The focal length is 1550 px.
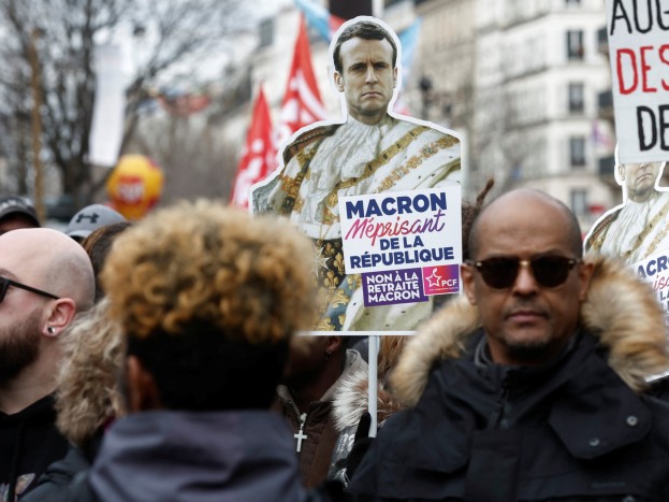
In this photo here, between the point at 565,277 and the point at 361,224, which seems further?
the point at 361,224

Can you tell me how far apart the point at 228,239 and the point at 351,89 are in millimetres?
2705

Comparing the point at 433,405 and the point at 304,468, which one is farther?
the point at 304,468

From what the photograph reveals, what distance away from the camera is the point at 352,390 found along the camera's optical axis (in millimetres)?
5344

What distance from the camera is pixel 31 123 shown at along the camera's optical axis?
35897 mm

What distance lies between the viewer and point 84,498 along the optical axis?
115 inches

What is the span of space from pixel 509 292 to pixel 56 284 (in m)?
1.57

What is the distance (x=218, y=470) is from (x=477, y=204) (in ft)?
11.2

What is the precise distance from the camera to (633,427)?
11.9 ft

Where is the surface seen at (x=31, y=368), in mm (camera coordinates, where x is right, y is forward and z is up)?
(-922, 4706, -356)

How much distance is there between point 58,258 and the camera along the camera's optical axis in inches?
188

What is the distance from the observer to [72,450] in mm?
3867

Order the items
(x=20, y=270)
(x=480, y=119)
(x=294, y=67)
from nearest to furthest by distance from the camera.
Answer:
(x=20, y=270) < (x=294, y=67) < (x=480, y=119)

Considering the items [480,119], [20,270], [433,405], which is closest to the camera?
[433,405]

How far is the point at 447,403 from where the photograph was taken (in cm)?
385

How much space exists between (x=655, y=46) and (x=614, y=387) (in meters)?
1.68

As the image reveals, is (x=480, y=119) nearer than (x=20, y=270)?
No

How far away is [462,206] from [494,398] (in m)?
2.19

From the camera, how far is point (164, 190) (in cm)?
5756

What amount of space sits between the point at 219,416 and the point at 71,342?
1.39 metres

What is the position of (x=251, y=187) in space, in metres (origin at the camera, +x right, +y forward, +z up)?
(-0.30, 5.60, 0.23)

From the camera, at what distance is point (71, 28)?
3606cm

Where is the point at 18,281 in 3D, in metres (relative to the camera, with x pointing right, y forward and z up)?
(-0.96, 4.71, -0.09)
